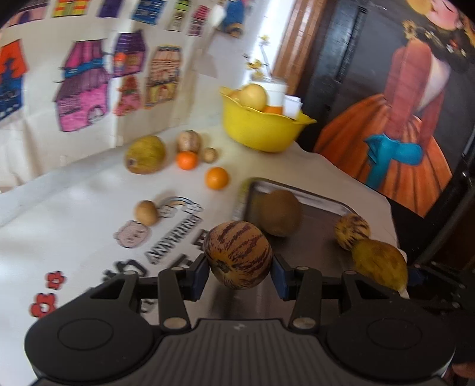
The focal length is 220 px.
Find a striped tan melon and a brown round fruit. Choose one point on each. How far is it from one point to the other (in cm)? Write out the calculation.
Striped tan melon: pixel (238, 251), depth: about 13.5 cm
Brown round fruit: pixel (281, 210), depth: about 25.8 cm
Difference across the image: about 5.5 cm
Depth difference = 25.8 - 13.5 = 12.3 cm
Straight-line distance = sqrt(difference across the image^2 + depth difference^2) = sqrt(5.5^2 + 12.3^2) = 13.5 cm
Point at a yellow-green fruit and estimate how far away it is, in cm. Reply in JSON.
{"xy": [376, 260], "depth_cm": 17.2}
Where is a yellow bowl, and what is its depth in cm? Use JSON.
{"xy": [264, 131], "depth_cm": 41.6}
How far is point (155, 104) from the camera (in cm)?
31.1
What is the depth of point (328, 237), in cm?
30.1
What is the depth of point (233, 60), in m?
0.443
